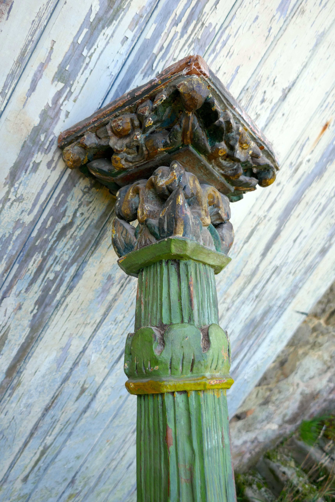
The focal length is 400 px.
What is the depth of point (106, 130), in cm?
55.5
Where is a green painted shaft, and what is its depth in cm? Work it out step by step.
Position in the image: (176, 294)
Opposite edges: (136, 299), (215, 291)
Size in the image = √((215 − 136)² + (299 − 291)²) = 79 px
True size ≈ 9.7 cm
Depth = focal length × true size / size in the image = 400 × 9.7 / 79 = 49.1 cm
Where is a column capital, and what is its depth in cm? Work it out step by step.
Position in the image: (174, 134)
Opposite edges: (63, 132), (269, 143)
Size in the image = √((269 − 63)² + (143 − 132)²) = 206 px
True size ≈ 27.3 cm
Depth = focal length × true size / size in the image = 400 × 27.3 / 206 = 53.0 cm
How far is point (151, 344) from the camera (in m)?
0.456
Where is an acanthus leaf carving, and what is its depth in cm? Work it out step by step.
Position in the image: (171, 212)
Opposite edges: (115, 211), (229, 212)
Size in the image = √((229 − 115)² + (212 − 211)²) = 114 px
True size ≈ 15.0 cm
Depth = focal length × true size / size in the image = 400 × 15.0 / 114 = 52.6 cm
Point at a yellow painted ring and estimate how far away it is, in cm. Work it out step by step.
Position in the image: (177, 384)
Opposite edges: (127, 387), (232, 381)
Size in the image = √((232 − 127)² + (387 − 381)²) = 105 px
True size ≈ 11.7 cm
Depth = focal length × true size / size in the image = 400 × 11.7 / 105 = 44.6 cm
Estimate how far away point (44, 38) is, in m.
0.568
